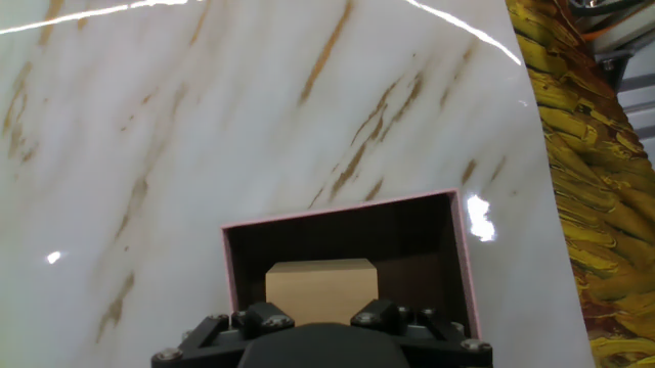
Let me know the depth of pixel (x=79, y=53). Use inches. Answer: 13.5
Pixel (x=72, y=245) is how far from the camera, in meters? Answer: 0.337
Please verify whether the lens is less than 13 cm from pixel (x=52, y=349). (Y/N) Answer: N.
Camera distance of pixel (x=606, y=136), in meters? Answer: 0.337
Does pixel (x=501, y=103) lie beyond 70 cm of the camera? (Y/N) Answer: N.
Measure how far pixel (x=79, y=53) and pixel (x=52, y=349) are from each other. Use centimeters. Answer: 21.6
